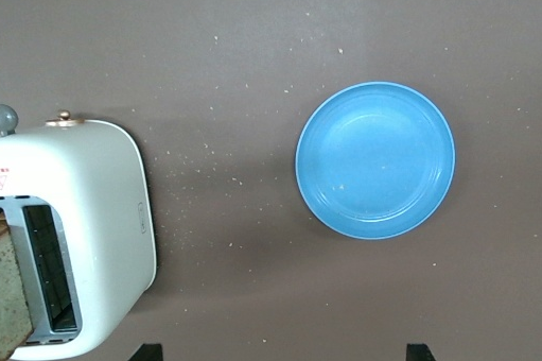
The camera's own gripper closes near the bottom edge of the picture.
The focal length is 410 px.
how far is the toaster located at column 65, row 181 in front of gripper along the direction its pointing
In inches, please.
7.9

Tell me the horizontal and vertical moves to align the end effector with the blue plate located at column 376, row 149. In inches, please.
right: 3.6, up: 3.6

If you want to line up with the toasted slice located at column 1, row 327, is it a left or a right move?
left

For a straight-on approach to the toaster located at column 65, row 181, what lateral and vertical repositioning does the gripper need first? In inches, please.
left: 8.2, up: 2.3

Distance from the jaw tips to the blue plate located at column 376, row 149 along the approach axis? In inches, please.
14.4

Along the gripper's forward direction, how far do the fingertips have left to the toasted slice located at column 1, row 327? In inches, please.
7.1

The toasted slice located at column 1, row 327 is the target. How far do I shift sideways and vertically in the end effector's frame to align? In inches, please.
left: 10.1, down: 2.6

